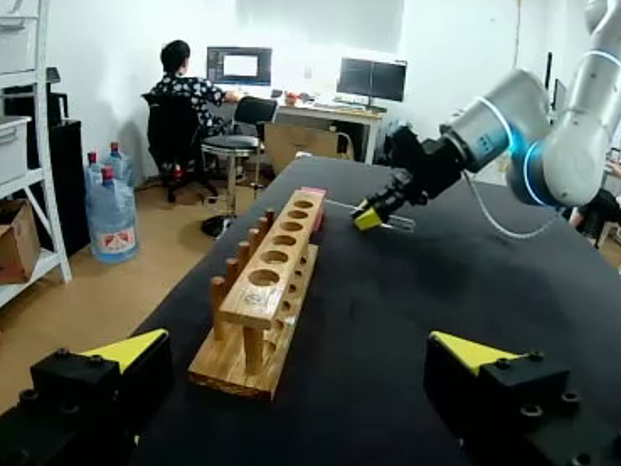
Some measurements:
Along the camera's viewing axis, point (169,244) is 1.91 m out.
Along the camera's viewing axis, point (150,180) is 2.74 m out.
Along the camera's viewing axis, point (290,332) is 0.31 m out.
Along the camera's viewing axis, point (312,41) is 2.63 m out.
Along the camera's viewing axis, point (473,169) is 0.50 m out.
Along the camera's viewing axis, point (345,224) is 0.57 m out.
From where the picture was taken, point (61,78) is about 1.55 m away.
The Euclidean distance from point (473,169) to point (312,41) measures 2.61 m.
